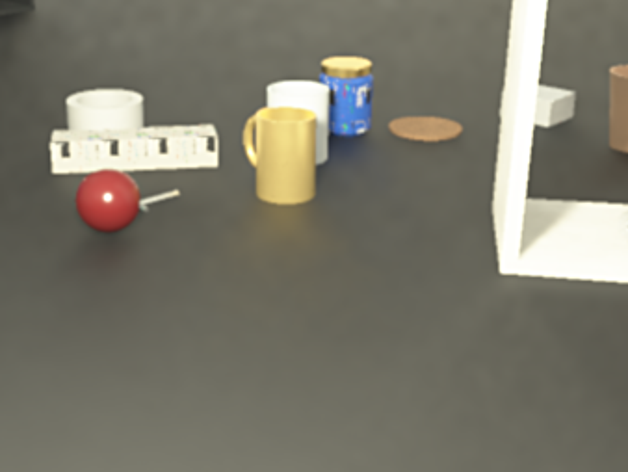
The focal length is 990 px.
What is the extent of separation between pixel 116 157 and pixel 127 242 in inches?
8.89

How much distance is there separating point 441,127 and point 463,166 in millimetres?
154

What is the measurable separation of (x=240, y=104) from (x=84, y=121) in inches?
11.08

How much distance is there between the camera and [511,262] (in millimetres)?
944

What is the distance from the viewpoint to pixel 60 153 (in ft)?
3.842

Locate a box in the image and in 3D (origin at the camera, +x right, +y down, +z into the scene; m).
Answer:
(134, 149), at (-0.217, -0.105, 1.187)

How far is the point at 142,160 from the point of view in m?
1.194

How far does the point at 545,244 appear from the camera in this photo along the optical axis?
38.55 inches

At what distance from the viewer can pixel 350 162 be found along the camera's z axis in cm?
124.0

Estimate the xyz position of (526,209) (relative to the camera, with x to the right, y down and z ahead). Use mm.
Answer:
(224, -29, 1066)

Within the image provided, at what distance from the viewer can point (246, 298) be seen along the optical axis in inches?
34.78

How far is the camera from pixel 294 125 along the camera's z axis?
107.0 centimetres

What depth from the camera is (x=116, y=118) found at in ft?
4.201

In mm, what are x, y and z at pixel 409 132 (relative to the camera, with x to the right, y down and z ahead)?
(129, -140, 1349)

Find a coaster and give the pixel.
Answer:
(426, 129)
